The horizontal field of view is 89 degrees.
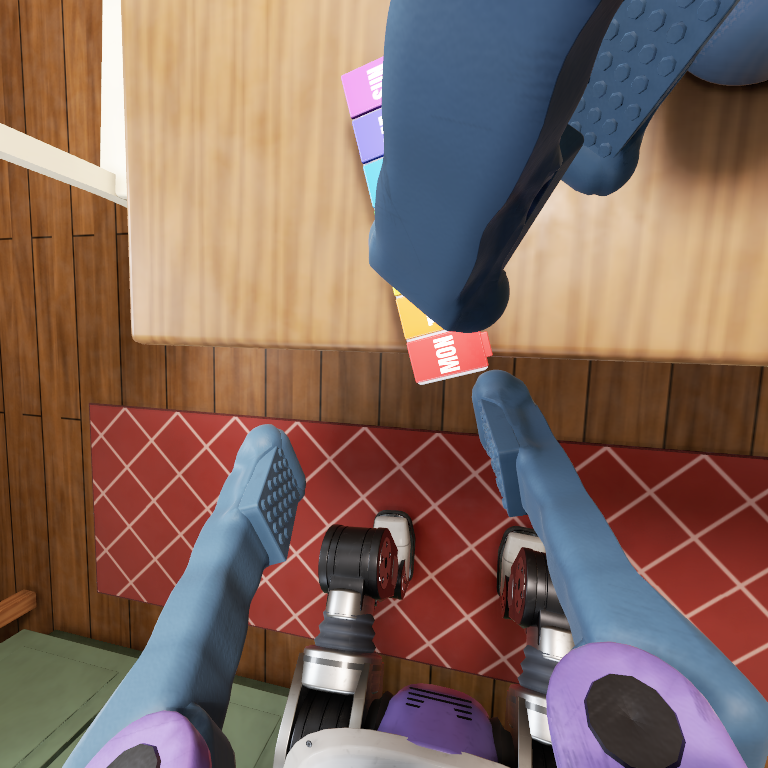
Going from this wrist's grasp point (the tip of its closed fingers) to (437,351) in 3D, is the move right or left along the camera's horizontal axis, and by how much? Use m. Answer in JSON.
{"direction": "right", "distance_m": 0.030}

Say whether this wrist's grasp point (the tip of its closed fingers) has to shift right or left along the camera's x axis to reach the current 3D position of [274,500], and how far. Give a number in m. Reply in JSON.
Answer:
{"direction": "left", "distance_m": 0.032}

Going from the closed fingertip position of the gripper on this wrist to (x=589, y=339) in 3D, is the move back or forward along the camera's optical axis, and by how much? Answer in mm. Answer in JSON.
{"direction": "forward", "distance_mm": 90}

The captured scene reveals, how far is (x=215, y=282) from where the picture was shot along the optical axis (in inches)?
10.95

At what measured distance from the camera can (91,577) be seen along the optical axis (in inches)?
52.60

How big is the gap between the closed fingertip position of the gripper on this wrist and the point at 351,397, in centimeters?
92.9

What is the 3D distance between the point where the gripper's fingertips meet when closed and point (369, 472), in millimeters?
953

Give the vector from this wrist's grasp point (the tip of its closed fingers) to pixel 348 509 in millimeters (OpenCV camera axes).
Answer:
(-100, 334, 950)

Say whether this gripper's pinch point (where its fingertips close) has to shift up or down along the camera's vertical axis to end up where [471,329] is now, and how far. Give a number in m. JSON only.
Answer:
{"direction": "up", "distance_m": 0.029}

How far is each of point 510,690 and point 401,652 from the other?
580 millimetres

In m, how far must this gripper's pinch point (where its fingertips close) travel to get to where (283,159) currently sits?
0.22

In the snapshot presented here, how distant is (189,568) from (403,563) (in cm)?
96.1

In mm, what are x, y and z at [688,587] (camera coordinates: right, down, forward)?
(711, 475, 902)

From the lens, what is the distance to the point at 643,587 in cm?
5.8

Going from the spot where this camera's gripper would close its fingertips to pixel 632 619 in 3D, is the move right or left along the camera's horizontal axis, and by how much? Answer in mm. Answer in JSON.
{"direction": "right", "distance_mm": 35}

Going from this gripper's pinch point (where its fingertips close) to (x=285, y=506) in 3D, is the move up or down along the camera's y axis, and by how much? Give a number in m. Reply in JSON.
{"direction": "down", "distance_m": 0.019}

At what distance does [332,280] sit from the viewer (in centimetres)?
25.8

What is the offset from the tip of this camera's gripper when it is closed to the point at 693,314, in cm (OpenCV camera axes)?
(17.0, -5.6, 7.7)

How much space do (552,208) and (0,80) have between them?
74.28 inches

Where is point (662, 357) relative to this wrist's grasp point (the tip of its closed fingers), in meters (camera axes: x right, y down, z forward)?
(0.158, -0.033, 0.084)
